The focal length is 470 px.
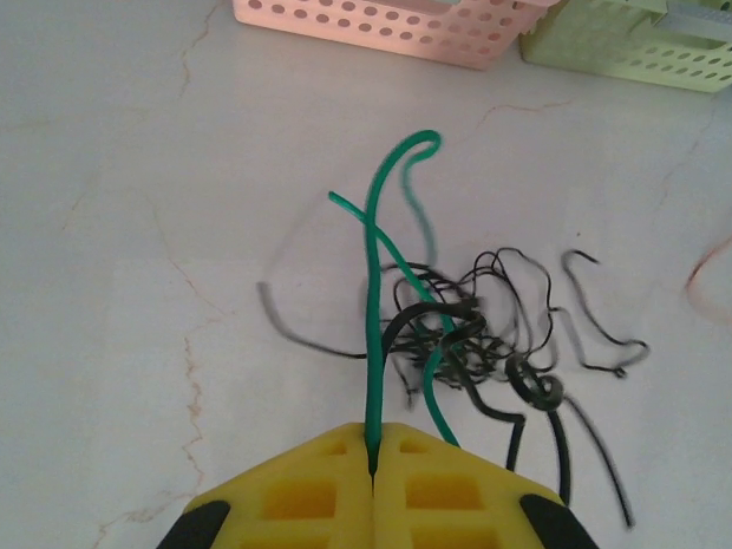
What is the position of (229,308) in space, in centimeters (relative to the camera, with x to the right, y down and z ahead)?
(-8.1, 2.0, 27.5)

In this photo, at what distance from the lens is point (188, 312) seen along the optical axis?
0.883 ft

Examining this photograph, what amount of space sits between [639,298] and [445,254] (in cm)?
15.4

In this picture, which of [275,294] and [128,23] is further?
[128,23]

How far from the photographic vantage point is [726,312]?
35.4 cm

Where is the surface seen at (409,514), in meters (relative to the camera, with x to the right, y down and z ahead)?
(0.006, 0.031, 0.060)

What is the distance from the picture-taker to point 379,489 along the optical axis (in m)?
0.066

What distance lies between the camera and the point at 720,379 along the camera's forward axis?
33.8 cm

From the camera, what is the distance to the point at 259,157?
0.301 metres

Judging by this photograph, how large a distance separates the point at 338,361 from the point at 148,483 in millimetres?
120

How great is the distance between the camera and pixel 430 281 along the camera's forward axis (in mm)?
303

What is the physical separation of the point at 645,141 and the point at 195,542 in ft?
1.419

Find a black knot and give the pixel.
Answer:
(472,335)

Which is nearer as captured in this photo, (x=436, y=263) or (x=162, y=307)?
(x=162, y=307)

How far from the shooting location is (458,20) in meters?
0.301

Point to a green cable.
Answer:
(373, 288)

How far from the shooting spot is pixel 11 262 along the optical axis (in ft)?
0.837

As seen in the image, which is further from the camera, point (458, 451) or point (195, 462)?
point (195, 462)

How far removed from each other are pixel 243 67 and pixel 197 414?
22.6 centimetres
